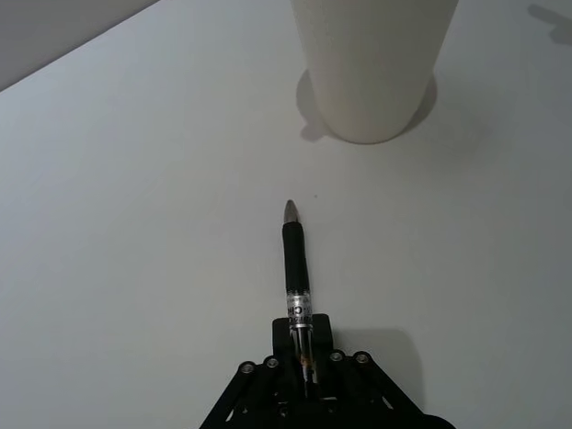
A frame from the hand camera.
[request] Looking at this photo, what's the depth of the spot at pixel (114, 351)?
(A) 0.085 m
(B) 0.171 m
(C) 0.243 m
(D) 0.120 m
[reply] B
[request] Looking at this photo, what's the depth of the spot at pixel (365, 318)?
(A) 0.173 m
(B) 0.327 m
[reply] A
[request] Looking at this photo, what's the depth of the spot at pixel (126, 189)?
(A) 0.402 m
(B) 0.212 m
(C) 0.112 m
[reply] B
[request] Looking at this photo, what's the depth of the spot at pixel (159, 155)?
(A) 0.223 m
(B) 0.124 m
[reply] A
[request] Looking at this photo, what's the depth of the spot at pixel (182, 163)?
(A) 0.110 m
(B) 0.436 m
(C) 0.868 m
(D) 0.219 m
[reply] D
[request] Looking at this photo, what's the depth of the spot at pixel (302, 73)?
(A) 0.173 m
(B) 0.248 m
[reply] B
